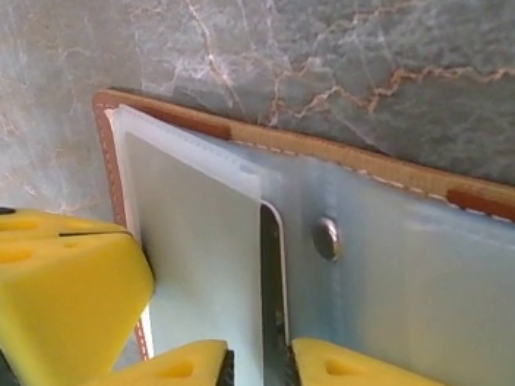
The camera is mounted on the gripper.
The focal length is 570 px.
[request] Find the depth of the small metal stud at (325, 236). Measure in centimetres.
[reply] 8.6
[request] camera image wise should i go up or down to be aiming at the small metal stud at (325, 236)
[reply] up
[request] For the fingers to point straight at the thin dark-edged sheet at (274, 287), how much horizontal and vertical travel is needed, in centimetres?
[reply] right: 0.2, up: 1.0
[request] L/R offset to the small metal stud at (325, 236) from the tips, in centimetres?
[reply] right: 1.0
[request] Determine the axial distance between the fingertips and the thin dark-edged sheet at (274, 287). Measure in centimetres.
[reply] 0.6
